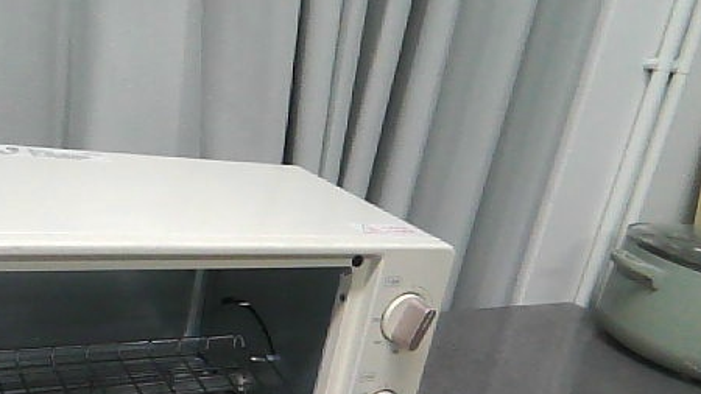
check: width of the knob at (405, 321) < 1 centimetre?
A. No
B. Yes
A.
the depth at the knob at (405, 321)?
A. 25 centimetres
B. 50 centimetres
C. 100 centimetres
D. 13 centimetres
B.
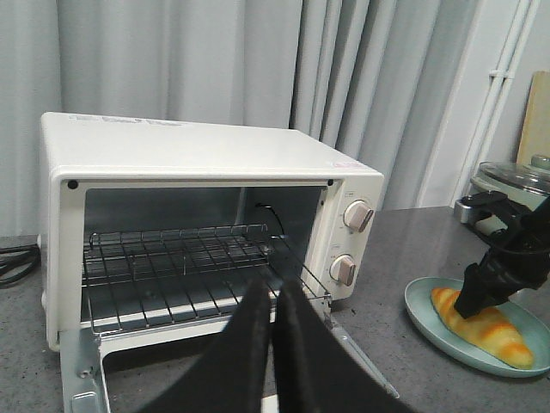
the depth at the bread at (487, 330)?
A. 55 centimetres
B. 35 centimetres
A.
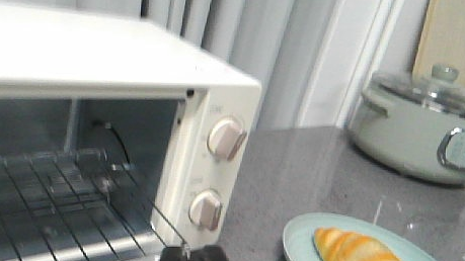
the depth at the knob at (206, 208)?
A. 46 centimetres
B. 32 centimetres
A.
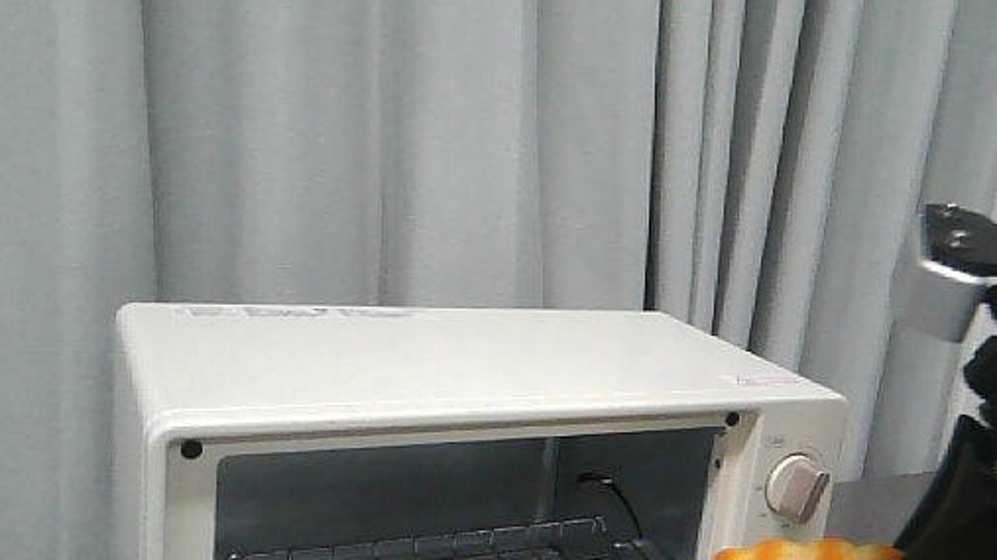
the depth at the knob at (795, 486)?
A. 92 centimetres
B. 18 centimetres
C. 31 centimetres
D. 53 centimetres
D.
